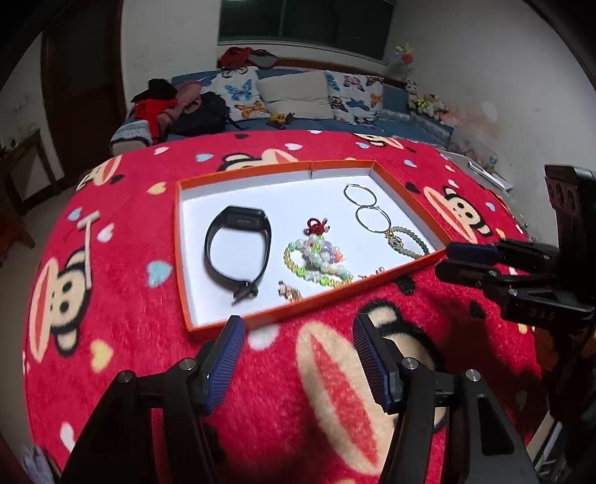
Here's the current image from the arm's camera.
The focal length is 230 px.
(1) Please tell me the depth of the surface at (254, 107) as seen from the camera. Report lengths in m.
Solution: Its depth is about 1.482 m.
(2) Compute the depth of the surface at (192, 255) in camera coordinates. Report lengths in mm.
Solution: 239 mm or so.
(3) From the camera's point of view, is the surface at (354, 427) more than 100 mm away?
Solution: Yes.
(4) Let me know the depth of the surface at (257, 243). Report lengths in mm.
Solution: 261 mm or so.
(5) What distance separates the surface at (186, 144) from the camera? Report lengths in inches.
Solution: That's 16.6 in.
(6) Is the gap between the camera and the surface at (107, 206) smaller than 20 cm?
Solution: No.
